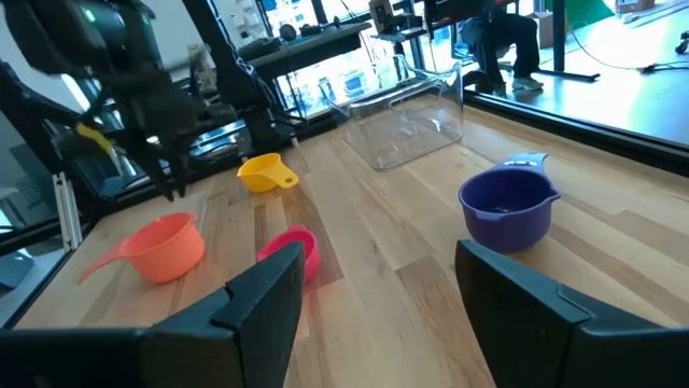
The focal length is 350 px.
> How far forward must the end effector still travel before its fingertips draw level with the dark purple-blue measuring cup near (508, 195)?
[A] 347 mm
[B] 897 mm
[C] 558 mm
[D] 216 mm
D
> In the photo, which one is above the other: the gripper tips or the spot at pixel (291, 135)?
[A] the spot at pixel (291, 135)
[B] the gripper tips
A
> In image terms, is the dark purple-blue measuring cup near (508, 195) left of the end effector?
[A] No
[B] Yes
A
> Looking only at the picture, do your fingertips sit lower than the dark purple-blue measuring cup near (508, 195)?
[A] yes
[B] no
A
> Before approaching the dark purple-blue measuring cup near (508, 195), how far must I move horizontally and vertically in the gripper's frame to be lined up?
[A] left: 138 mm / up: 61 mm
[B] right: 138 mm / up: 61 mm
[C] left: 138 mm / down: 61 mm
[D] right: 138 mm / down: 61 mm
D
